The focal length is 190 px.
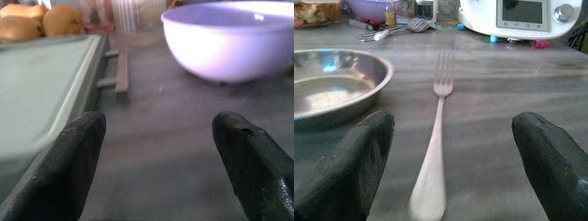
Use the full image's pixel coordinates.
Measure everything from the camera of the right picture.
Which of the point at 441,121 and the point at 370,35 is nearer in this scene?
the point at 441,121

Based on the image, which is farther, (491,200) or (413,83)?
(413,83)

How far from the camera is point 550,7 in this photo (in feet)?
1.367

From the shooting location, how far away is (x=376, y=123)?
0.080 metres

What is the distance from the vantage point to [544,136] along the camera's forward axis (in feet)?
0.237

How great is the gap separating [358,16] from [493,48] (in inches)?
13.91

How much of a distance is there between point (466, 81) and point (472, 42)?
19.9cm

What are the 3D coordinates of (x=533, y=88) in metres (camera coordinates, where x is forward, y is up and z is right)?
(0.225, 0.023, 0.112)

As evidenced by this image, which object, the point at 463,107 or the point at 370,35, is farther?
the point at 370,35

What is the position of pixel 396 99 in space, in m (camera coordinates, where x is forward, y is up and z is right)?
(0.183, 0.008, -0.044)

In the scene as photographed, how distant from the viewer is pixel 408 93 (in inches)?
7.66

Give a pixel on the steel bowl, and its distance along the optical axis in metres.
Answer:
(335, 82), 0.193 metres

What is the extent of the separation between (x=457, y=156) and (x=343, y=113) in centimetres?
9.4

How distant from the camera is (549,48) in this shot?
38.7cm

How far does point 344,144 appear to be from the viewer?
64 mm

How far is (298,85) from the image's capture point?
0.604ft

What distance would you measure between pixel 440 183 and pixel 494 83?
158 mm

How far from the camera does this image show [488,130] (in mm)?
153
